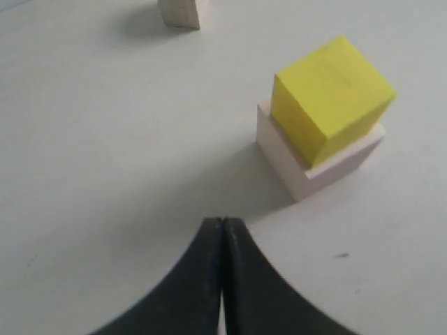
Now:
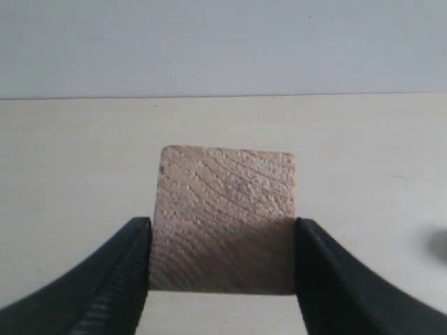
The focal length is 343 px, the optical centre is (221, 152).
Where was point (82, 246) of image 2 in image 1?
[109, 95]
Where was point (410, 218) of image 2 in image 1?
out of view
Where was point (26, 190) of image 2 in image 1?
[38, 73]
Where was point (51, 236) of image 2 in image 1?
[77, 98]
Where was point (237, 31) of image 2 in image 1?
out of view
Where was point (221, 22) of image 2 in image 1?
out of view
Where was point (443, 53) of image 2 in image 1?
out of view
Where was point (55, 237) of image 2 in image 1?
[81, 97]
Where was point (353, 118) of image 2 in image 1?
out of view
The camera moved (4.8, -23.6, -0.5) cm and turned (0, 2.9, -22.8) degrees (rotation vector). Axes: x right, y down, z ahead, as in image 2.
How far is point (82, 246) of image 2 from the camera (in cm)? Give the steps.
In image 1: (109, 95)
Lens distortion: small
Corrected for the turn = (109, 95) rotated by (0, -2.9, 22.8) degrees = (122, 51)
Disparity in y = 51 − 246 = -195 px
Pixels from centre = 51 − 152 = -101 px
Depth = (focal length × move down − pixels from centre × move ahead) / disparity = (343 × (-23.6) − (-101) × (-0.5)) / (-195) = (-8094.8 − 50.5) / (-195) = -8145.3 / (-195) = 41.8 cm
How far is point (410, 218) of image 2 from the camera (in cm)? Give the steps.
In image 1: out of view, so can't triangulate
Depth by eye ≈ 49.7 cm
